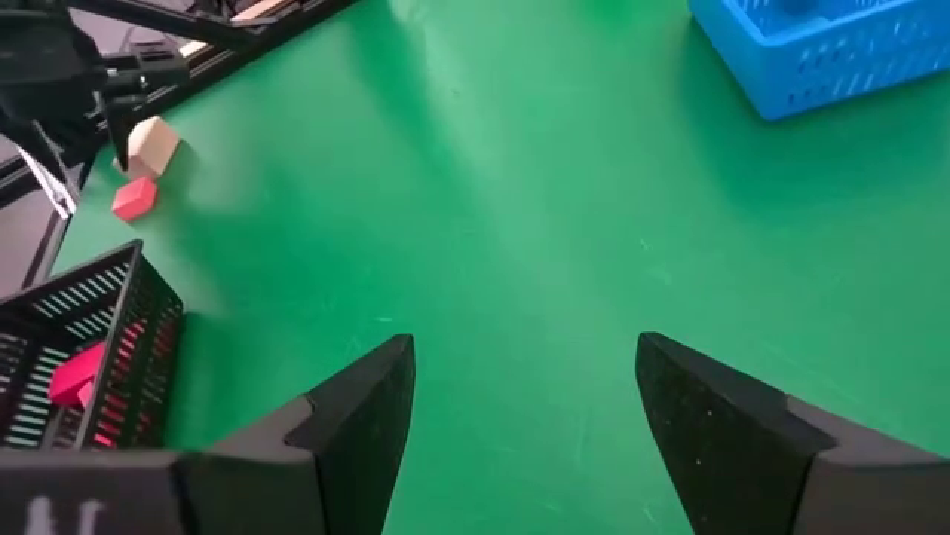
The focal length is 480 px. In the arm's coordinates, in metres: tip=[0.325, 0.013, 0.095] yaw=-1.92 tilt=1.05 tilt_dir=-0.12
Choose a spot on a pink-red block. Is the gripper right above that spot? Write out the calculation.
Pink-red block: at (137, 195)
Where the gripper would land: (600, 466)
Gap right in the picture: about -0.359 m
Gap up in the picture: about 0.250 m
Picture right, in the arm's axes = (cos(yaw), sin(yaw)) = (cos(-1.92), sin(-1.92)) = (-0.342, -0.940)
Picture up, in the arm's axes = (-sin(yaw), cos(yaw)) = (0.940, -0.342)
Move = gap right * picture right + gap up * picture up = -0.359 * (-0.342, -0.940) + 0.250 * (0.940, -0.342) = (0.358, 0.252) m
New position = tip + move = (0.325, 0.013) + (0.358, 0.252) = (0.683, 0.265) m
Distance to move = sqrt(0.358^2 + 0.252^2) = 0.438 m
Lined up (within 0.02 m)? 0.438 >= 0.02, so no
